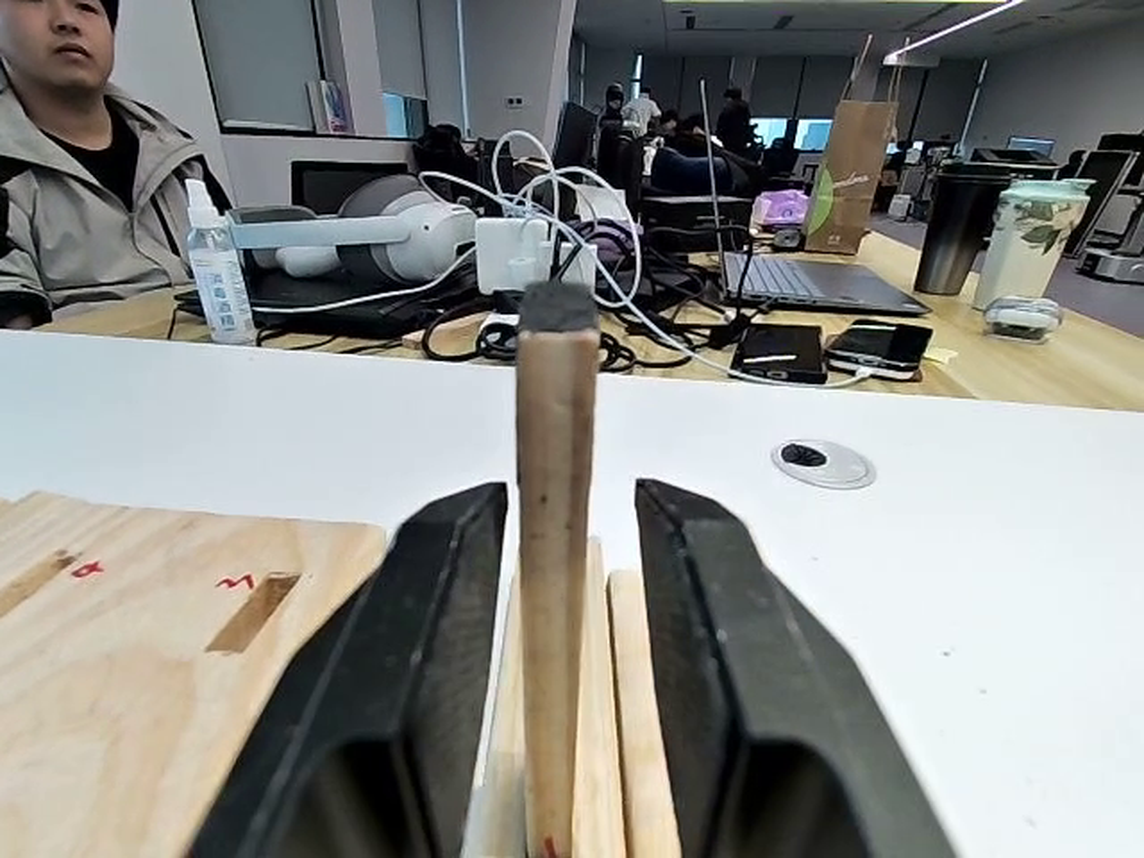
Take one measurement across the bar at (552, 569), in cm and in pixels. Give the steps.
Real size ≈ 1.1 cm
Edge pixels: (519, 567), (585, 571)
Size in the image = sqrt((585 - 519)^2 + (571 - 567)^2) = 66 px
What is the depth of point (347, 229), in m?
0.58
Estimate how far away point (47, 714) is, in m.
0.15
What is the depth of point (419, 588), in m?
0.07
